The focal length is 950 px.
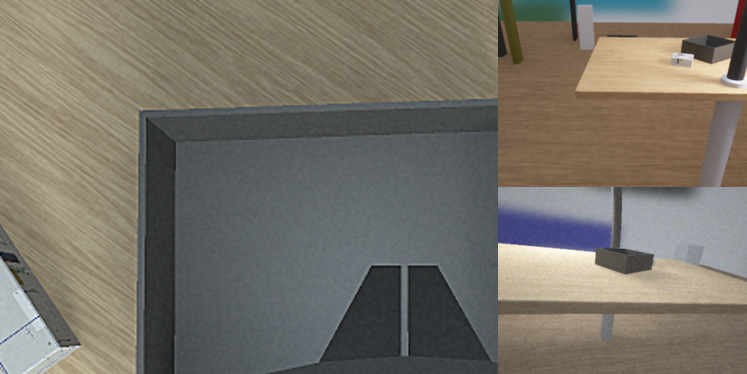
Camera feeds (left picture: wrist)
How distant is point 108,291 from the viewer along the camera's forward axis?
0.526 m

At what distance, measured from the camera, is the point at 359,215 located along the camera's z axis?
51.0 cm

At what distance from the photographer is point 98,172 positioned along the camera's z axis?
1.756 ft

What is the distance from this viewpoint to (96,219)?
53.2 centimetres
